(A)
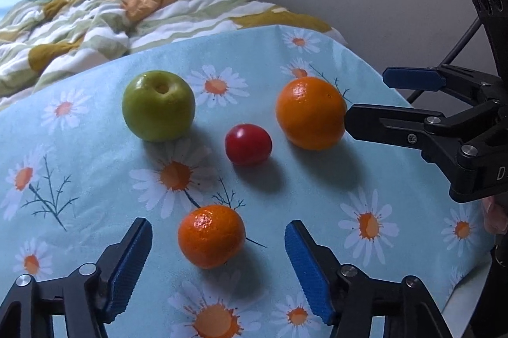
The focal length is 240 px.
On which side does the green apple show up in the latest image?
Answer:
left
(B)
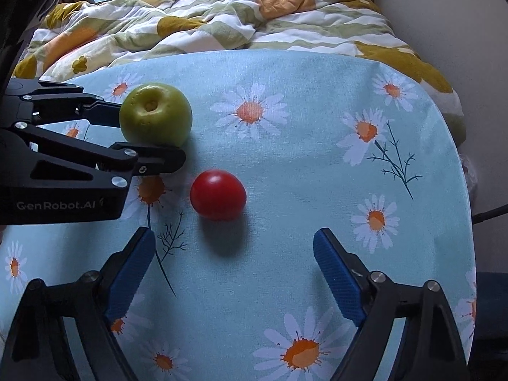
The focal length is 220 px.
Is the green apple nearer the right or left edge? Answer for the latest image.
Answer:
left
